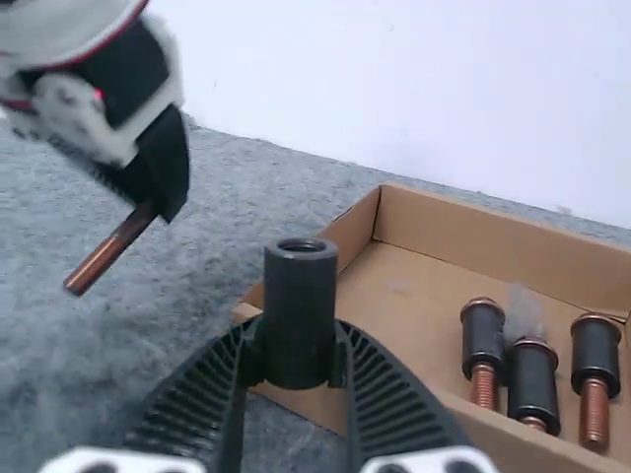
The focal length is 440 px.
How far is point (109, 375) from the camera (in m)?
0.179
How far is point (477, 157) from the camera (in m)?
0.395
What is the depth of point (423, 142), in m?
0.410
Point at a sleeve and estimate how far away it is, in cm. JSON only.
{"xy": [299, 305], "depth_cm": 10.8}
